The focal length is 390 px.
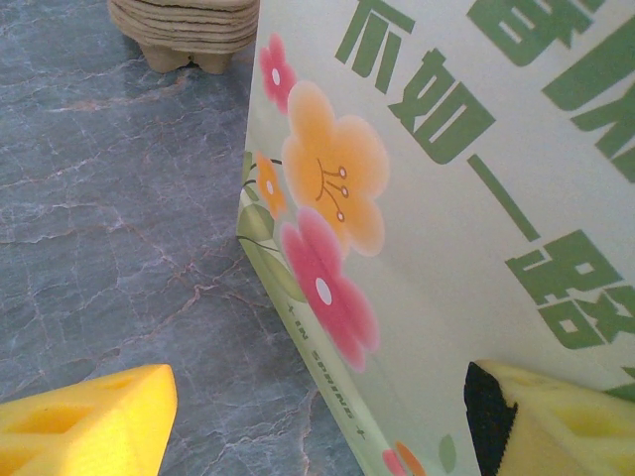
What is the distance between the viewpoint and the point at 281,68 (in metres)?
0.14

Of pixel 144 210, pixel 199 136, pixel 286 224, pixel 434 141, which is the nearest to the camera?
pixel 434 141

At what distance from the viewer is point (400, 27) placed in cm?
8.8

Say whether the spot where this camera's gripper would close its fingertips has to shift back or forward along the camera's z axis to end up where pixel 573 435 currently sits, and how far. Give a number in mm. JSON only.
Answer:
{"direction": "back", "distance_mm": 34}

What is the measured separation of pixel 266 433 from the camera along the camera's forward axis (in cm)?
21.4

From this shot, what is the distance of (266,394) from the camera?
224 mm

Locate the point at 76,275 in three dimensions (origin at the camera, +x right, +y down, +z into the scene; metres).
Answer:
(-0.138, 0.021, 0.226)

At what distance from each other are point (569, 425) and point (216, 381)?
0.617 ft

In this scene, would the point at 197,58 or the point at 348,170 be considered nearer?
the point at 348,170

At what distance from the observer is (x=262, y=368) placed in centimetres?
23.0

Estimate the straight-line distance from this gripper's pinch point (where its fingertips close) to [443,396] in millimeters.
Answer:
46

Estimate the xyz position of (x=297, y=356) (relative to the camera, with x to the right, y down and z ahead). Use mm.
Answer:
(-9, 72, 238)

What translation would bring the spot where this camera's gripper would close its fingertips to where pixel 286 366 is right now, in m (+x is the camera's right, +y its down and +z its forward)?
(-0.017, 0.042, 0.140)

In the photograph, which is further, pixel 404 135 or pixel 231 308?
pixel 231 308

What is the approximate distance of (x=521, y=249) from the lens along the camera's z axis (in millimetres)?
77

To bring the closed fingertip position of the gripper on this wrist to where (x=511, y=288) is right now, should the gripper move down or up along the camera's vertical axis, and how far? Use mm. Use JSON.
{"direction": "up", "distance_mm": 24}

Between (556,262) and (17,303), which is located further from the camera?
(17,303)

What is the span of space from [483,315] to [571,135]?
45 mm

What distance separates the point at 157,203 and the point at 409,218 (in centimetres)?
20.3

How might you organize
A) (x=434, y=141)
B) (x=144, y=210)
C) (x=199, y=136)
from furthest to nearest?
(x=199, y=136) → (x=144, y=210) → (x=434, y=141)

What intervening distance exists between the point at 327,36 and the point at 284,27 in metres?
0.03

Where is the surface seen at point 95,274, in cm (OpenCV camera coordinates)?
(-12.8, 2.1, 22.9)

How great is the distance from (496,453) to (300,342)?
6.22 inches

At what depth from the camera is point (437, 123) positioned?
0.09 meters

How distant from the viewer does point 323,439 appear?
22.0cm

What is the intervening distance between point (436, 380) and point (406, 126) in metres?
0.07

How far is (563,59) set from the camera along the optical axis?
0.06 meters
